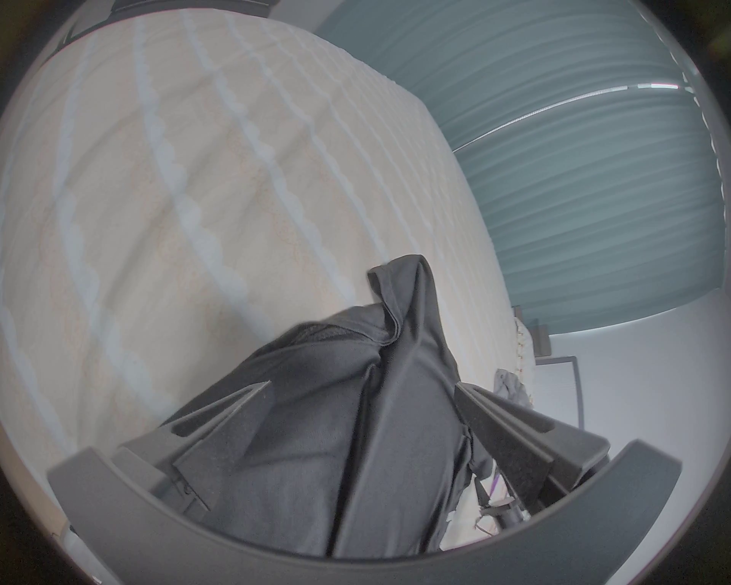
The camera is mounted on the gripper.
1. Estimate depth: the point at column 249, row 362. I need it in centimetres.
10.3 cm
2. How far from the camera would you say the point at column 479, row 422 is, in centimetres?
6.6 cm
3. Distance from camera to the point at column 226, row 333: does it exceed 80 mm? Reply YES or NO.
YES
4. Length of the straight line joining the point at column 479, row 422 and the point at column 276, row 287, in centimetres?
14.0 cm
